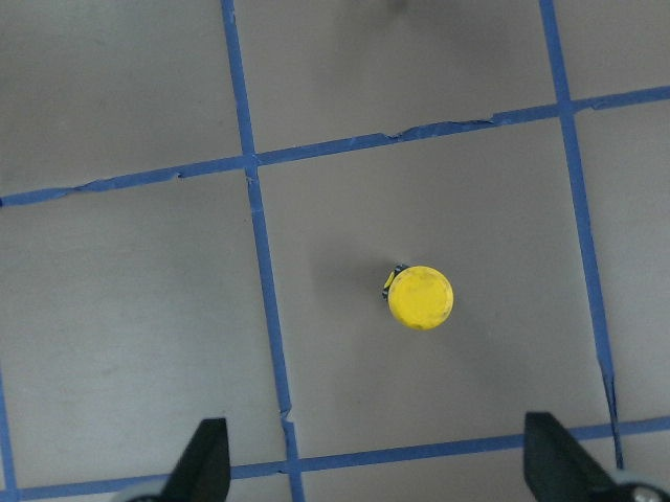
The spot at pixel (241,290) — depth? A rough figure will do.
15 in
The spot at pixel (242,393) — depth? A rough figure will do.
15 in
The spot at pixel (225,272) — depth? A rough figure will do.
15 in
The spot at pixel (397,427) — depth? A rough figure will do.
15 in
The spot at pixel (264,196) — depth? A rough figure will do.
15 in
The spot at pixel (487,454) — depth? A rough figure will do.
14 in
